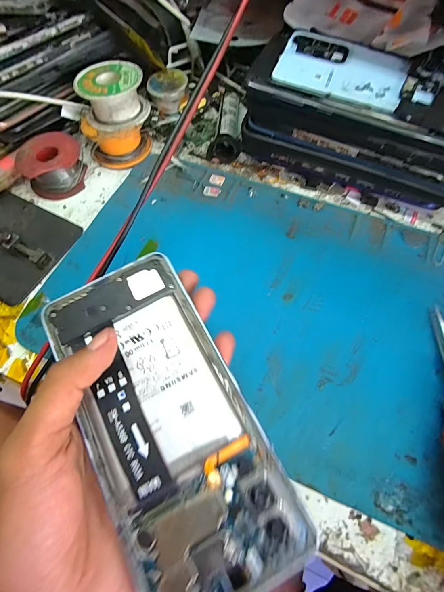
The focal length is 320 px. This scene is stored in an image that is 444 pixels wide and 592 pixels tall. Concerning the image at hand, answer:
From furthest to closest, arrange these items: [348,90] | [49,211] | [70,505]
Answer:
[49,211] > [348,90] > [70,505]

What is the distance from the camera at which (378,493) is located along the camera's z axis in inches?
6.79

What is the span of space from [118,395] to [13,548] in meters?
0.061

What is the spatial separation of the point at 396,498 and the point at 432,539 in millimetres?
22

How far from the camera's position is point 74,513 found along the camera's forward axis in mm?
123

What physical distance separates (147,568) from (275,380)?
11.1cm

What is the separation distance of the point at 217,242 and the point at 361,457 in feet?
0.557

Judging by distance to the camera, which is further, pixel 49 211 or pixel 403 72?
pixel 49 211

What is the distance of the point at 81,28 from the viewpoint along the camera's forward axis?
282mm

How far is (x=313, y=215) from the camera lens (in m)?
0.255

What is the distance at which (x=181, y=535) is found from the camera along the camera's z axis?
134 mm

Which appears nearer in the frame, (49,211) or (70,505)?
(70,505)

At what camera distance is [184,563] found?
0.129 meters

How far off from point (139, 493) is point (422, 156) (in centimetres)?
25.4

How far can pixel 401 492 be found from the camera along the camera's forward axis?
0.567 feet

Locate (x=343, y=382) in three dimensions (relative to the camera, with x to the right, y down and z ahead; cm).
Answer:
(7.6, 5.4, 20.0)

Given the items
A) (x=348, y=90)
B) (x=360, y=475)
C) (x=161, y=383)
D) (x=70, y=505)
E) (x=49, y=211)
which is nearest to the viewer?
(x=70, y=505)

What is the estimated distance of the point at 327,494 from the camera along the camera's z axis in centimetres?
17.3

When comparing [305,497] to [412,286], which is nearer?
[305,497]

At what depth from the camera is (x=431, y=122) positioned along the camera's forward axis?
203mm

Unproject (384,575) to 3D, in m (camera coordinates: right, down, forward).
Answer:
(0.080, 0.138, 0.159)

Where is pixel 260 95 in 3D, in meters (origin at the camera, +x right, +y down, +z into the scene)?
(0.027, -0.140, 0.224)

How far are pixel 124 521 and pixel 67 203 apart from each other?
9.44 inches
